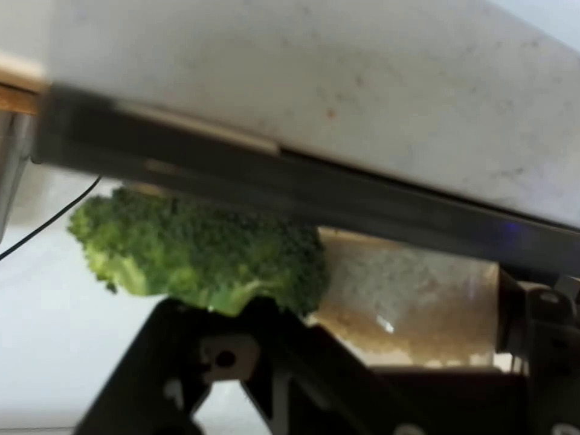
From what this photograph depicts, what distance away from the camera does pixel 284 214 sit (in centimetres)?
6.9

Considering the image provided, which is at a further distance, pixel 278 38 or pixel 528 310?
pixel 528 310

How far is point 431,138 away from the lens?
3.40 inches

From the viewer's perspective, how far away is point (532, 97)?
9.5cm

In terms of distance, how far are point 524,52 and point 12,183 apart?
0.584 metres

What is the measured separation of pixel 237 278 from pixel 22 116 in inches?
20.04

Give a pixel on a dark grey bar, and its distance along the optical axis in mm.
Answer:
(359, 199), 72 mm

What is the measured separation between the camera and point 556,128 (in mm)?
99

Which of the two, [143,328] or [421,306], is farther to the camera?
[421,306]

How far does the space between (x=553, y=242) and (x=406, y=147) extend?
0.130 ft

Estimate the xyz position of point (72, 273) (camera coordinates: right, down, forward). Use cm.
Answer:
(-33.4, 8.6, 68.5)

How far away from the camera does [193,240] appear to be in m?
0.102

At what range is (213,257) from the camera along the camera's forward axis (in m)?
0.103

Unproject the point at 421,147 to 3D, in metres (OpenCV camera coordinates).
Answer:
(0.026, -0.014, 0.086)

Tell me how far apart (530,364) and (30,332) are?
2.479 feet

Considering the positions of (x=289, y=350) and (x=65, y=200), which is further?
(x=65, y=200)

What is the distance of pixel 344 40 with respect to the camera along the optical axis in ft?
0.251

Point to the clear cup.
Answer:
(410, 296)

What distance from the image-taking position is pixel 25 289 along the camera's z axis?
66.6 centimetres
